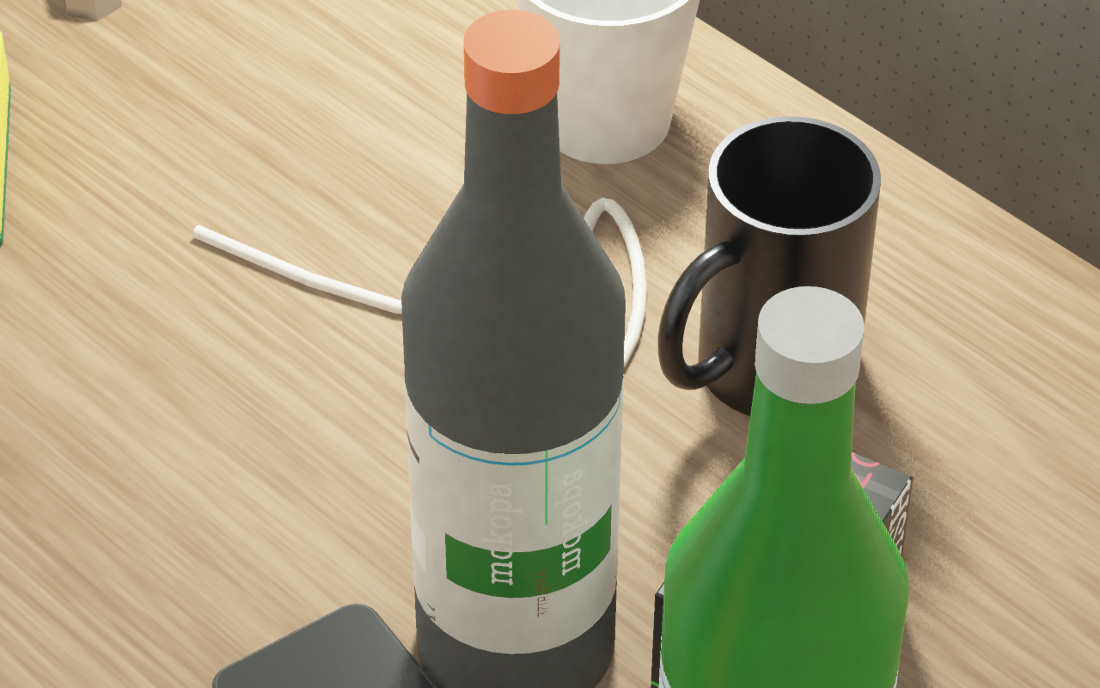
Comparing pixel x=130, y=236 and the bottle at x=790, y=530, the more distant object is pixel x=130, y=236.
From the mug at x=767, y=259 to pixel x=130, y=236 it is 11.8 inches.
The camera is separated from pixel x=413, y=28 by 55.3 inches.
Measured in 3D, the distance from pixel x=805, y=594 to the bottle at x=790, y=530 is 0.9 inches.
